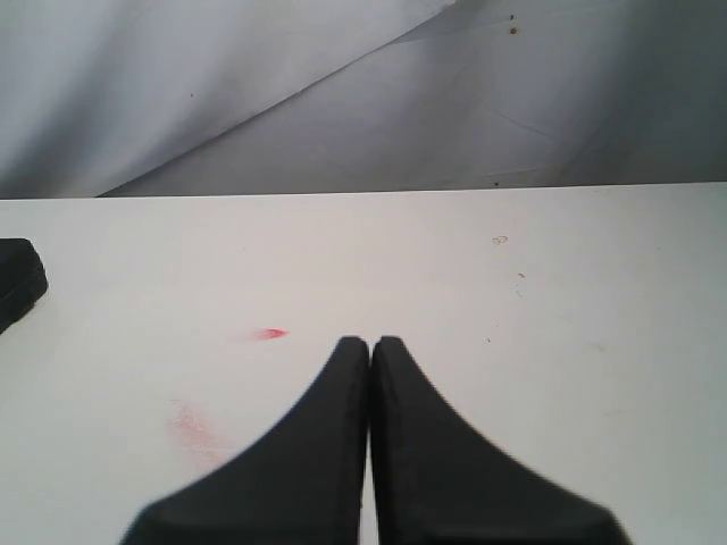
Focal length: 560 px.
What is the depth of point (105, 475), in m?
0.347
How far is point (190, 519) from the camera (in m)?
0.055
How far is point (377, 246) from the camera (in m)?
0.571
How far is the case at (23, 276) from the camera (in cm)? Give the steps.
True span ~ 6.9 cm
Endpoints: (23, 239), (23, 316)
Span in the image = 316 - 239 = 77 px
Distance = focal length * true span / span in the image = 560 * 6.9 / 77 = 50.2 cm
